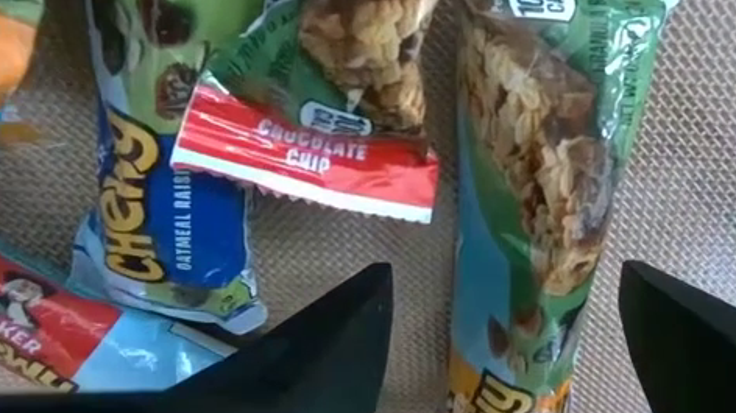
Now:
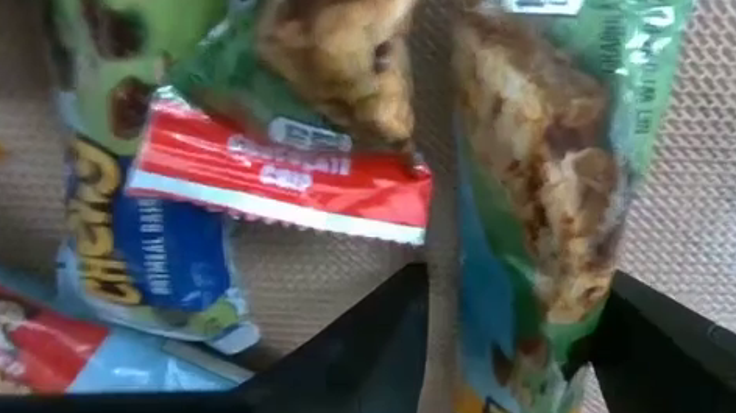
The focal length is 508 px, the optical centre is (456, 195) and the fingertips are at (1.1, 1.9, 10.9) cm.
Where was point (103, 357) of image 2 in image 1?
[115, 337]
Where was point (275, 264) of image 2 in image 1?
[283, 250]
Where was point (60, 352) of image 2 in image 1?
[73, 332]
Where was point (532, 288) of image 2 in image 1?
[527, 263]
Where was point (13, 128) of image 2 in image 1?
[46, 115]
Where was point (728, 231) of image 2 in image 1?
[697, 221]
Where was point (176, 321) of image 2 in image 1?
[194, 299]
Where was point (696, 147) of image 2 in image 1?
[670, 144]
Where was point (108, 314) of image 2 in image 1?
[126, 292]
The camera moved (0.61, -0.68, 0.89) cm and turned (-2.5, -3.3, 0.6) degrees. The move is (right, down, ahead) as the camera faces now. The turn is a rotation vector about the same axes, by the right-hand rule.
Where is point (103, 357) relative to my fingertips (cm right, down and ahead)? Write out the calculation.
In image 1: (115, 337)
Lens distortion: small
Without the rotation = (115, 337) rotated by (2.5, 3.3, -0.6) degrees = (161, 312)
Disparity in x = 161 - 103 = 58 px
Pixels from centre = 161 - 456 = -295 px
Depth = (focal length * move right - pixels from centre * move ahead) / disparity = (508 * 0.61 - (-295) * 0.89) / 58 = (309.88 - (-262.55)) / 58 = 572.43 / 58 = 9.9 cm
Right of the camera = (x - centre x) * depth / focal length = (103 - 456) * 9.9 / 508 = -6.9 cm
Down from the camera = (y - centre y) * depth / focal length = (357 - 195) * 9.9 / 508 = 3.2 cm
Offset = (right, down, depth) - fingertips = (-6.9, 3.2, 9.9) - (1.1, 1.9, 10.9) = (-8.0, 1.3, -1.0) cm
If I closed now, would that point be between the fingertips? no
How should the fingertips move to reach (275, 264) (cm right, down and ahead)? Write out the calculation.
In image 1: (283, 250)
Lens distortion: small
Without the rotation = (283, 250) rotated by (2.5, 3.3, -0.6) degrees = (316, 229)
Disparity in x = 316 - 275 = 41 px
Pixels from centre = 316 - 456 = -140 px
Depth = (focal length * move right - pixels from centre * move ahead) / disparity = (508 * 0.61 - (-140) * 0.89) / 41 = (309.88 - (-124.6)) / 41 = 434.48 / 41 = 10.6 cm
Right of the camera = (x - centre x) * depth / focal length = (275 - 456) * 10.6 / 508 = -3.8 cm
Down from the camera = (y - centre y) * depth / focal length = (264 - 195) * 10.6 / 508 = 1.4 cm
Offset = (right, down, depth) - fingertips = (-3.8, 1.4, 10.6) - (1.1, 1.9, 10.9) = (-4.9, -0.5, -0.3) cm
If I closed now, would that point be between the fingertips? maybe
